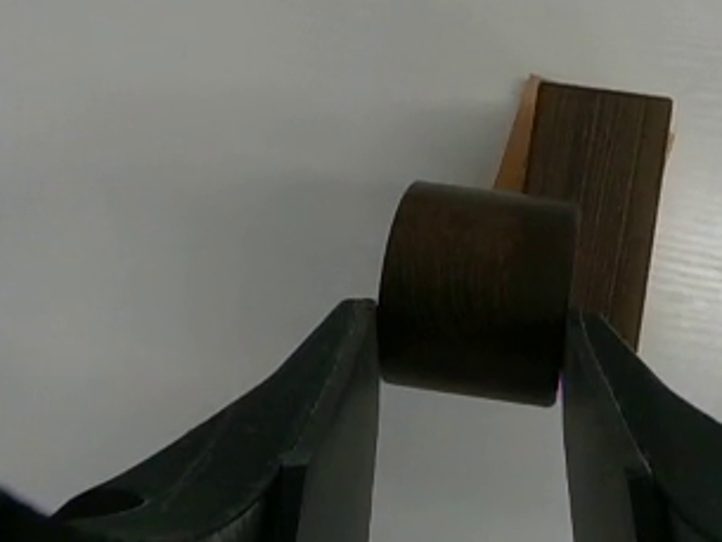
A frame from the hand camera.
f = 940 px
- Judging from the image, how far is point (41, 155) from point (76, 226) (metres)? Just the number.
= 0.029
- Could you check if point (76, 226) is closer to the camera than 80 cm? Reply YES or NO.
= YES
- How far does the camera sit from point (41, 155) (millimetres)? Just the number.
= 347
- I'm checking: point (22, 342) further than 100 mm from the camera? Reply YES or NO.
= YES
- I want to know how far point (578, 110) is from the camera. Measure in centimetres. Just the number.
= 19.8
